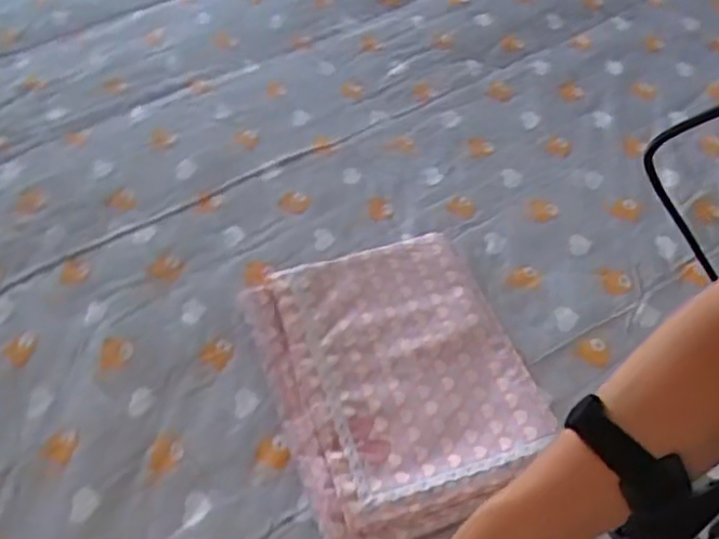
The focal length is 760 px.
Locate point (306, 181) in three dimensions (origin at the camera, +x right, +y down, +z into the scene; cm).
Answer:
(-7.8, -13.2, 114.5)

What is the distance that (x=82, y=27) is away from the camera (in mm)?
1401

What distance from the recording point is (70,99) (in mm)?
1300

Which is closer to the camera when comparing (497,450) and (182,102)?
(497,450)

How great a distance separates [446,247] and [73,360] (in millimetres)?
507

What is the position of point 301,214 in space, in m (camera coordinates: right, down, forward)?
(-0.083, -0.080, 1.114)

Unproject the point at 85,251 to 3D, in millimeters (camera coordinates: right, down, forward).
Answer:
(-376, -24, 1074)

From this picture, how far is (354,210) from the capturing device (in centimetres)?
112.9

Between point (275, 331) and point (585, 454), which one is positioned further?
point (275, 331)

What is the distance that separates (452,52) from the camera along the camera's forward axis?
52.33 inches

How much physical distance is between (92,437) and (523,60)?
36.25 inches

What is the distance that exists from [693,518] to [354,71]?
102.4cm

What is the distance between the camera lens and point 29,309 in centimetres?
101.6

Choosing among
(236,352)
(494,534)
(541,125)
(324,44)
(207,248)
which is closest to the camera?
(494,534)

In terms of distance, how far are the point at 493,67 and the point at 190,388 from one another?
760 millimetres

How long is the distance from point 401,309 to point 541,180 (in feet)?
1.12

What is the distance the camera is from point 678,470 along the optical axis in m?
0.40

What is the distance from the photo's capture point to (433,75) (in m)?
1.29

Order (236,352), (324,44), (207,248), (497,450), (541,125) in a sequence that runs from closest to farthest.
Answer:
(497,450), (236,352), (207,248), (541,125), (324,44)

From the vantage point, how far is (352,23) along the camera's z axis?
138.2cm

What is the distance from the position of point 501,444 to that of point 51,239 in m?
0.69

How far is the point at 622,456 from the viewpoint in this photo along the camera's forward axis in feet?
1.31
